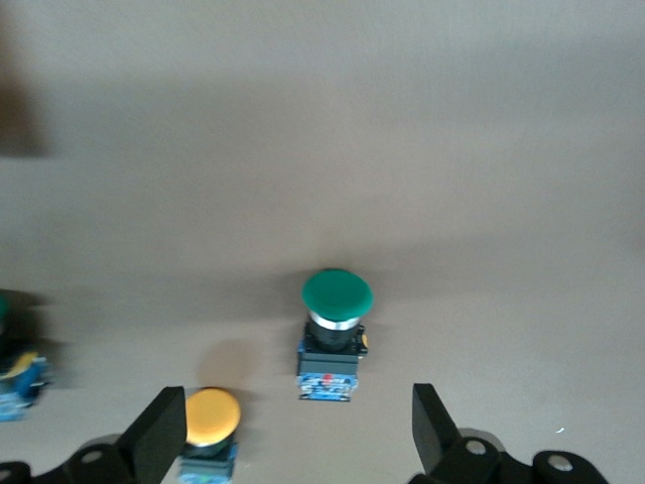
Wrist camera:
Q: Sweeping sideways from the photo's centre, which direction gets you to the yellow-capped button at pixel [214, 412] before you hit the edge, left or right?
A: Left.
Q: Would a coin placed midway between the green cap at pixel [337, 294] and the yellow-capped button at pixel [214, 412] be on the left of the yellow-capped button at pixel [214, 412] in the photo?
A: No.
